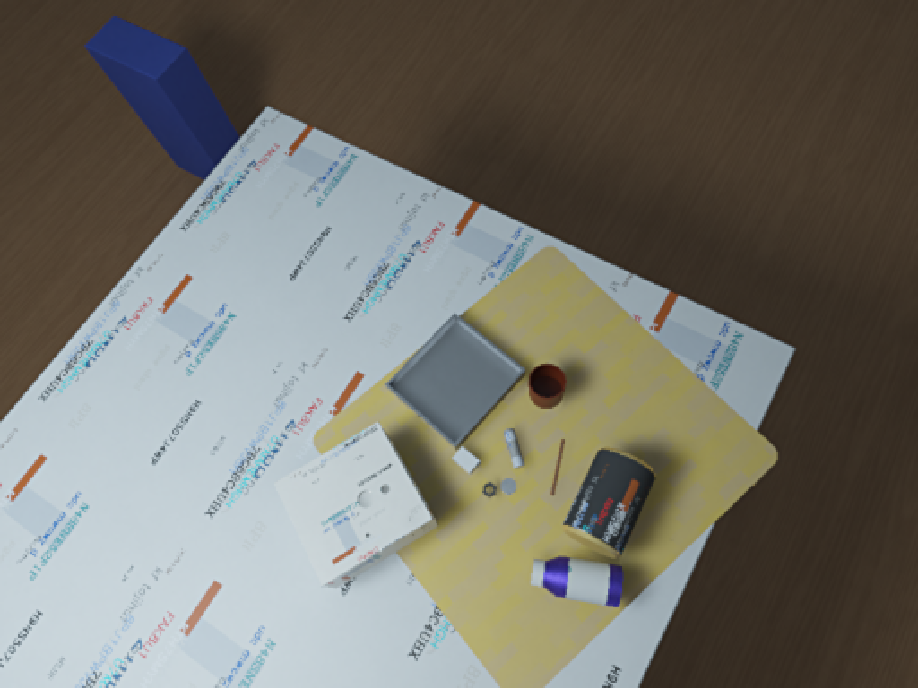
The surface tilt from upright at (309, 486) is 90°.
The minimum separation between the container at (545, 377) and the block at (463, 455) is 0.106 m.
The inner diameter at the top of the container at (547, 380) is 0.045 m.
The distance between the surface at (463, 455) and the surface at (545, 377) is 0.155 m.
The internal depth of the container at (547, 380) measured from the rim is 0.044 m.
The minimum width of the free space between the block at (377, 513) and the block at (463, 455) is 0.057 m.
